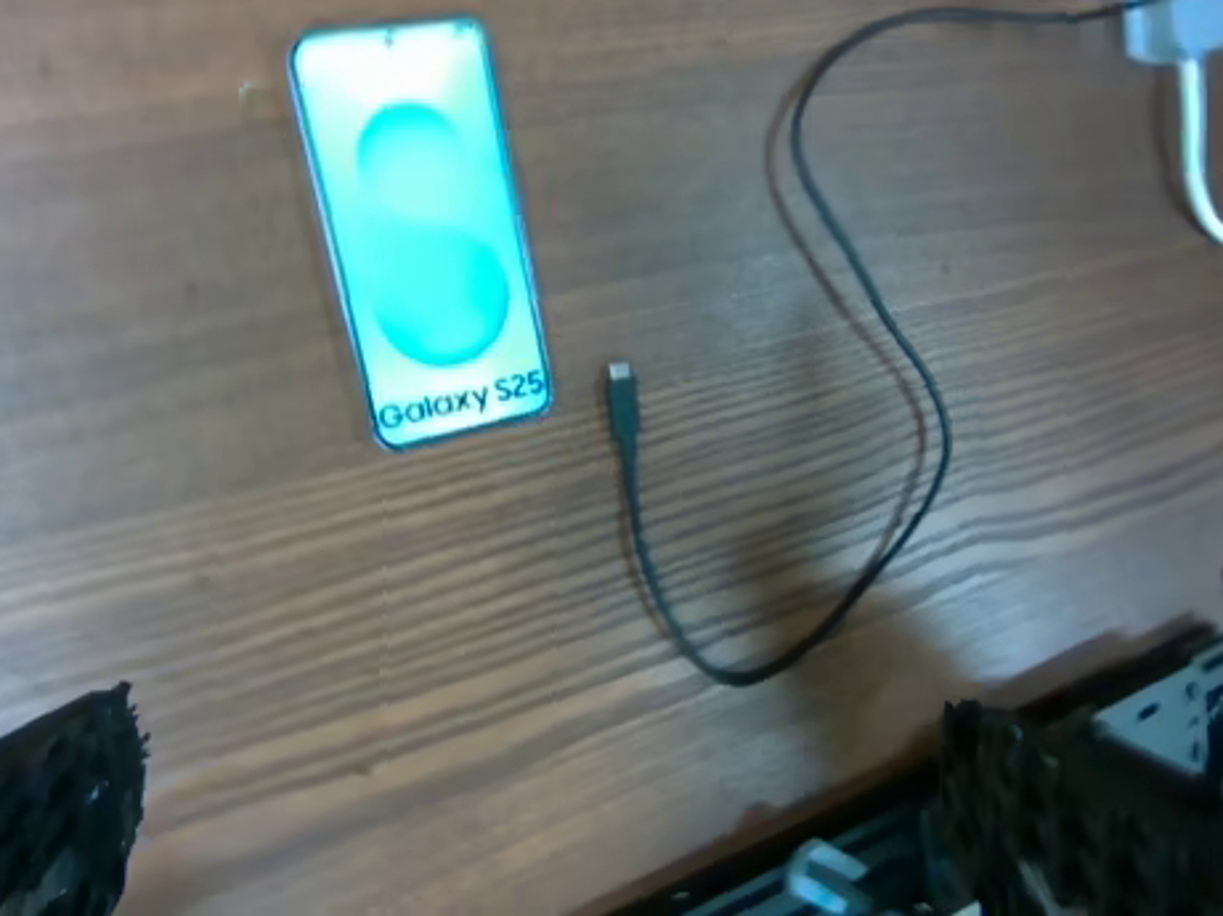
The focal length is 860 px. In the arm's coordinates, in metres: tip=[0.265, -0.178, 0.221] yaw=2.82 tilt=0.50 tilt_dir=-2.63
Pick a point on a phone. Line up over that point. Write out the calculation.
Phone: at (407, 147)
Spot straight below the gripper: (335, 472)
Error right in the image ≈ 0.026 m
Error up in the image ≈ 0.116 m
Image right, in the arm's axes = (cos(yaw), sin(yaw)) = (cos(2.82), sin(2.82)) = (-0.949, 0.316)
Image up, in the arm's axes = (-sin(yaw), cos(yaw)) = (-0.316, -0.949)
Move = error right × image right + error up × image up = 0.026 × (-0.949, 0.316) + 0.116 × (-0.316, -0.949) = (-0.061, -0.102) m
Target = tip + move = (0.265, -0.178) + (-0.061, -0.102) = (0.204, -0.280) m
Length of the move = √((-0.061)² + (-0.102)²) = 0.119 m
Lined up before the move (within 0.02 m)? 0.119 ≥ 0.02, so no
